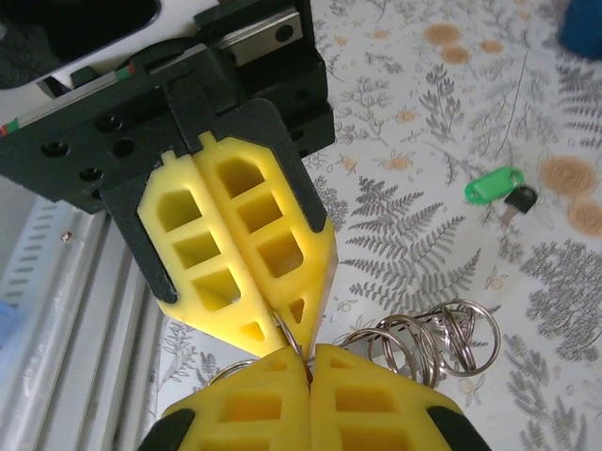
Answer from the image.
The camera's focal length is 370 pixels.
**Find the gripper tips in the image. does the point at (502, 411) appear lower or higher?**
The point at (502, 411) is lower in the image.

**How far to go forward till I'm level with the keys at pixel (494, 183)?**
About 204 mm, forward only.

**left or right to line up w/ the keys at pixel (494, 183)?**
Right, no doubt.

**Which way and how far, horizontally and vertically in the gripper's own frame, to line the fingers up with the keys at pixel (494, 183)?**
Shift 151 mm to the right and 20 mm down.

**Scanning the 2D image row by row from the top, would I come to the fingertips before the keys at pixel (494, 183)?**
No.

